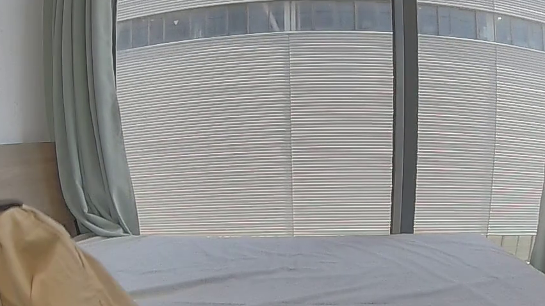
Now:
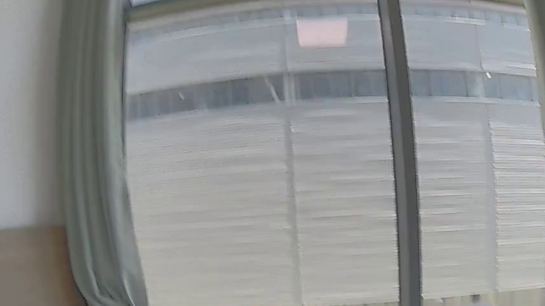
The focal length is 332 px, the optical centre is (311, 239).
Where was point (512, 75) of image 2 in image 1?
[524, 20]
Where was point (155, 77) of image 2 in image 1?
[149, 2]
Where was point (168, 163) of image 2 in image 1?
[162, 84]
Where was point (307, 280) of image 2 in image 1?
[298, 208]
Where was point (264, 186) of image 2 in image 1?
[259, 110]
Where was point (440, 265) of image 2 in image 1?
[433, 205]
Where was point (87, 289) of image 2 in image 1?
[76, 207]
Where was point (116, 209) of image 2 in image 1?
[107, 128]
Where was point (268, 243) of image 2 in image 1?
[261, 169]
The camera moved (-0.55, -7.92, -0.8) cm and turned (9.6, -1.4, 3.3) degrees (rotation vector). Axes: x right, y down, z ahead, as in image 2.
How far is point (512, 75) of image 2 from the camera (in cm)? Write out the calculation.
Match in image 1: (524, 20)
Lens distortion: too large to triangulate
Depth ≈ 146.2 cm
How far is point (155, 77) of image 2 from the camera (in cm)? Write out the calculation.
Match in image 1: (149, 2)
Lens distortion: too large to triangulate
Depth ≈ 155.1 cm
